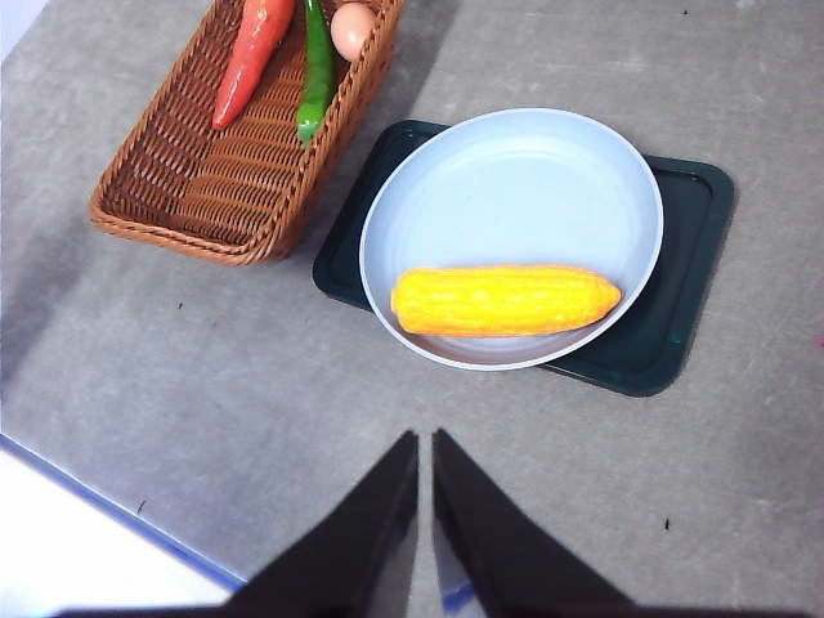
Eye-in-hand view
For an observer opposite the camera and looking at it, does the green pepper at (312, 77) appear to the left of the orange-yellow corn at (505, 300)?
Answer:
no
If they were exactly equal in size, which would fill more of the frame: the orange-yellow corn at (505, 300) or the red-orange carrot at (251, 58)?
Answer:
the orange-yellow corn
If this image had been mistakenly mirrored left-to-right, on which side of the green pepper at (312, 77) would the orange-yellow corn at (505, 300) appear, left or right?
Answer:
left
